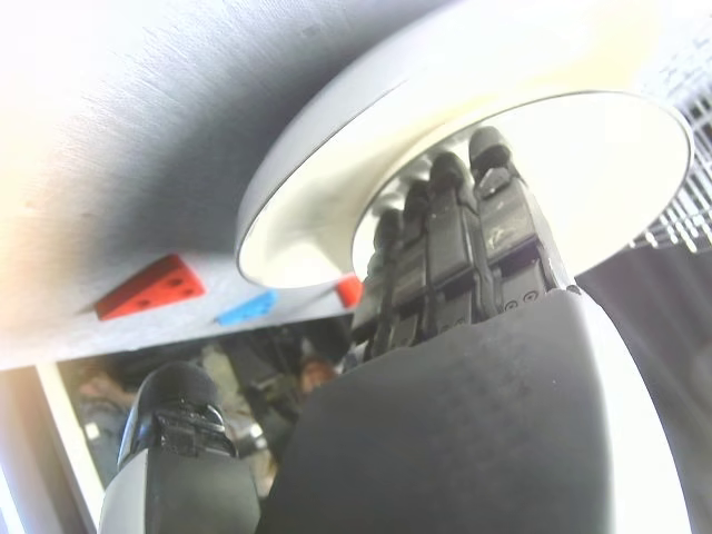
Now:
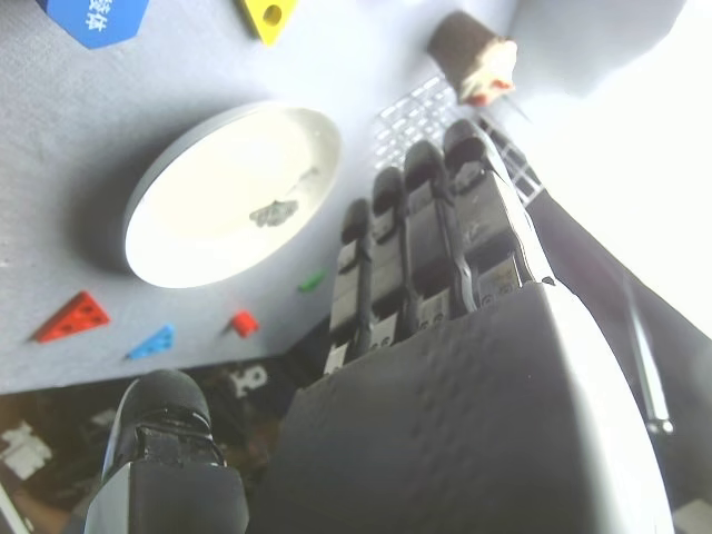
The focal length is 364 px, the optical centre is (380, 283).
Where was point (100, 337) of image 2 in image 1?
[188, 305]
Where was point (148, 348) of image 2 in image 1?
[243, 315]
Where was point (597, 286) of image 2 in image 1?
out of view
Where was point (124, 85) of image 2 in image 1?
out of view
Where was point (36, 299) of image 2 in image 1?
[96, 266]
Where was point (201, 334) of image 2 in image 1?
[302, 299]
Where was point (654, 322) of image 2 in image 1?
out of view
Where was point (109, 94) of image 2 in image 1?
out of view
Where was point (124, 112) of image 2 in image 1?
out of view
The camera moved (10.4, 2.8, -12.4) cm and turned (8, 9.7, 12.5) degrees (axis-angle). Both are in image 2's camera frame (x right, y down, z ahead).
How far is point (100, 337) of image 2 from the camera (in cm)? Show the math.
Match in image 1: (188, 305)
Lens distortion: small
Without the rotation = (188, 305) rotated by (-8, -9.7, -12.5) degrees = (111, 417)
Shift in y = 417 - 337 = 80 px
Pixels from centre = 417 - 283 = 134 px
Depth = (focal length * move down - pixels from centre * move ahead) / shift = (364 * 2.8 - 134 * (-12.4)) / 80 = (1019.2 - (-1661.6)) / 80 = 2680.8 / 80 = 33.5 cm
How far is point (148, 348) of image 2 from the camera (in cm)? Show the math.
Match in image 1: (243, 315)
Lens distortion: small
Without the rotation = (243, 315) rotated by (-8, -9.7, -12.5) degrees = (180, 412)
Shift in y = 412 - 348 = 64 px
Pixels from centre = 412 - 283 = 129 px
Depth = (focal length * move down - pixels from centre * move ahead) / shift = (364 * 2.8 - 129 * (-12.4)) / 64 = (1019.2 - (-1599.6)) / 64 = 2618.8 / 64 = 40.9 cm
